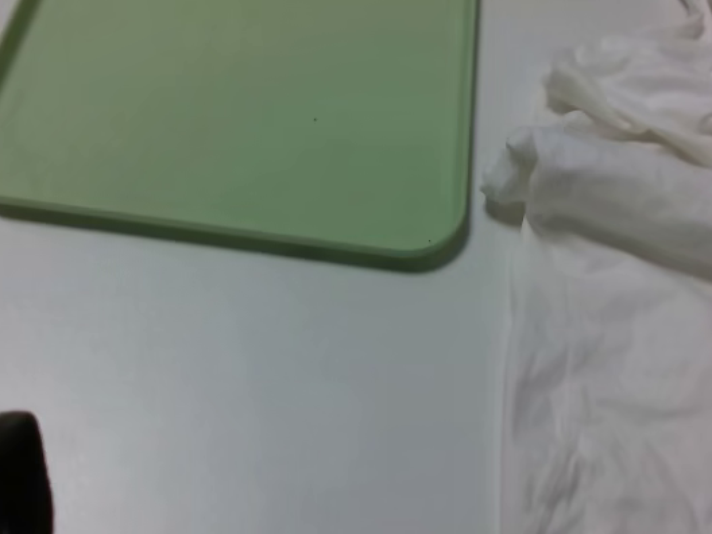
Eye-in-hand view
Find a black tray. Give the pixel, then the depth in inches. This photo doesn't show any black tray.
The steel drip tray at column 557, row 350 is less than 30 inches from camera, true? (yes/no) There isn't a steel drip tray in this view.
Estimate the distance from the camera to the tray at column 242, row 95. Answer in inches. Reply in plain English. Relative to the camera, the tray at column 242, row 95 sits at a depth of 18.1 inches.
